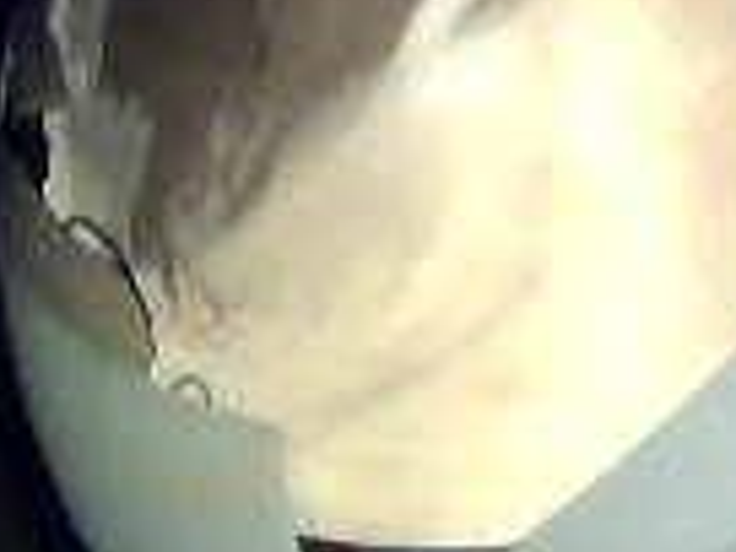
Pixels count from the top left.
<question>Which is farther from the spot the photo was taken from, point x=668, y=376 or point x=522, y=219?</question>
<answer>Point x=668, y=376</answer>
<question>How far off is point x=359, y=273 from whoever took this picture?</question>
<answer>155 millimeters</answer>
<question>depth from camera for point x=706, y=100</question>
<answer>88 millimeters</answer>
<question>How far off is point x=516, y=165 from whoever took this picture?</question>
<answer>118 millimeters</answer>
